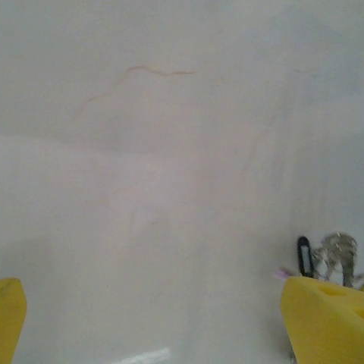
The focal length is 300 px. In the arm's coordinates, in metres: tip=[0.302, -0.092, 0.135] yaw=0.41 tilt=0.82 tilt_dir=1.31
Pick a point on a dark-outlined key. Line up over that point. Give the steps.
Dark-outlined key: pixel (304, 257)
Spot straight below the gripper: (50, 262)
Error right in the image ≈ 0.277 m
Error up in the image ≈ -0.012 m
Image right, in the arm's axes = (cos(yaw), sin(yaw)) = (cos(0.41), sin(0.41)) = (0.917, 0.399)
Image up, in the arm's axes = (-sin(yaw), cos(yaw)) = (-0.399, 0.917)
Move = error right × image right + error up × image up = 0.277 × (0.917, 0.399) + (-0.012) × (-0.399, 0.917) = (0.259, 0.100) m
Goal = tip + move = (0.302, -0.092) + (0.259, 0.100) = (0.561, 0.008) m
Length of the move = √(0.259² + 0.100²) = 0.278 m
Lined up to begin with (within 0.02 m)? 0.278 ≥ 0.02, so no
